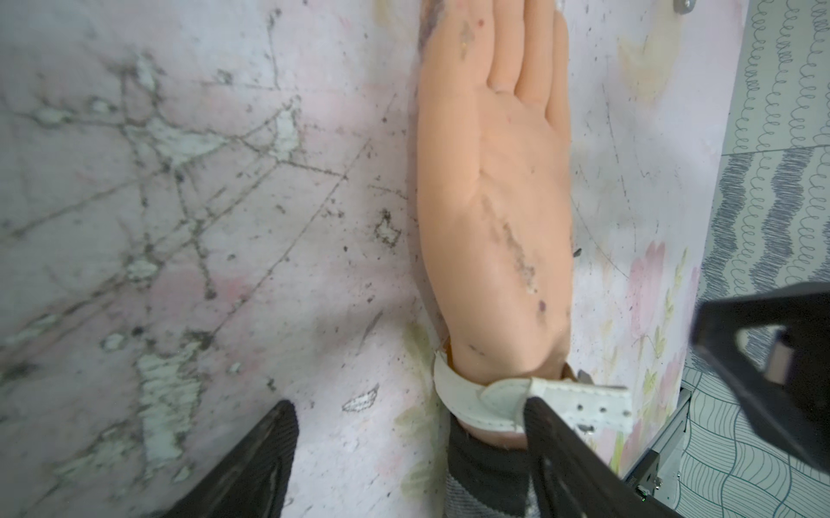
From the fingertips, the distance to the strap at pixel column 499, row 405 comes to 3.0 centimeters.
